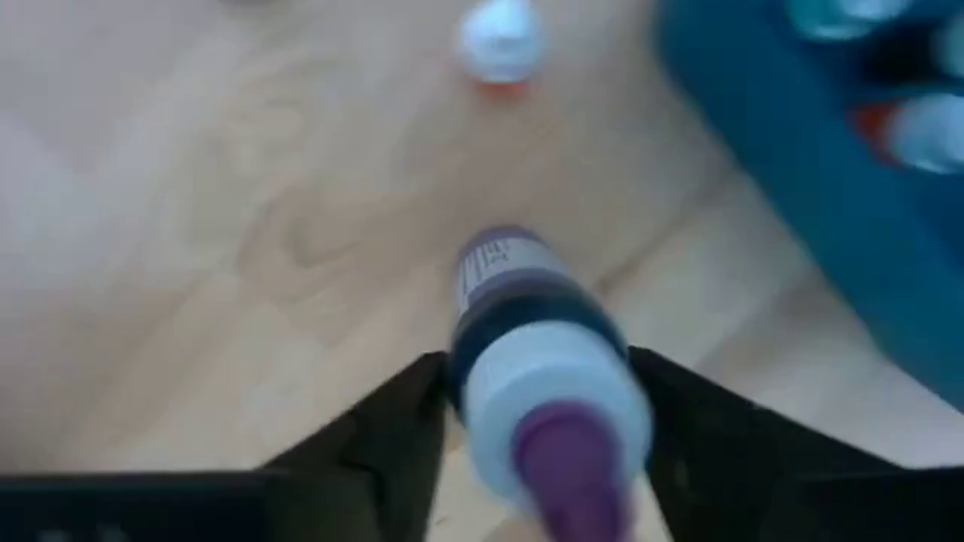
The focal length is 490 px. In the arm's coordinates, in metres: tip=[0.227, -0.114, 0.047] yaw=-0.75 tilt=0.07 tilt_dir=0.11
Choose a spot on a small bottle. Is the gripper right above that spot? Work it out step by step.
Small bottle: pixel (530, 354)
Spot straight below the gripper: (507, 278)
Error right in the picture ≈ -0.005 m, after correcting for the viewing angle (in raw pixels, the point is right of the landing spot)
Error up in the picture ≈ 0.019 m, after correcting for the viewing angle (in raw pixels, the point is below the landing spot)
Picture right, in the arm's axes = (cos(yaw), sin(yaw)) = (cos(-0.75), sin(-0.75)) = (0.732, -0.682)
Picture up, in the arm's axes = (-sin(yaw), cos(yaw)) = (0.682, 0.732)
Move = error right × picture right + error up × picture up = -0.005 × (0.732, -0.682) + 0.019 × (0.682, 0.732) = (0.009, 0.017) m
New position = tip + move = (0.227, -0.114) + (0.009, 0.017) = (0.236, -0.097) m
Distance to move = √(0.009² + 0.017²) = 0.019 m
Lined up (within 0.02 m)? 0.019 < 0.02, so yes
